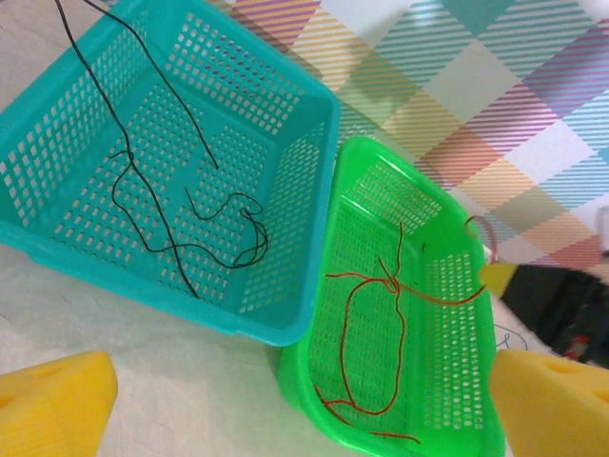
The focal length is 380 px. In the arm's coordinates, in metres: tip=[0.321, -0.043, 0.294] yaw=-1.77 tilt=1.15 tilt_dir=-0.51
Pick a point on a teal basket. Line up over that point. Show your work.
Teal basket: at (328, 119)
Going straight down, the gripper lands at: (96, 448)
Error right in the picture ≈ 0.151 m
Error up in the picture ≈ 0.356 m
Picture right, in the arm's axes = (cos(yaw), sin(yaw)) = (cos(-1.77), sin(-1.77)) = (-0.198, -0.980)
Picture up, in the arm's axes = (-sin(yaw), cos(yaw)) = (0.980, -0.198)
Move = error right · picture right + error up · picture up = 0.151 · (-0.198, -0.980) + 0.356 · (0.980, -0.198) = (0.319, -0.218) m
Goal = tip + move = (0.321, -0.043) + (0.319, -0.218) = (0.640, -0.261) m
Distance to move = √(0.319² + (-0.218)²) = 0.386 m
Lined up to begin with (within 0.02 m)? 0.386 ≥ 0.02, so no
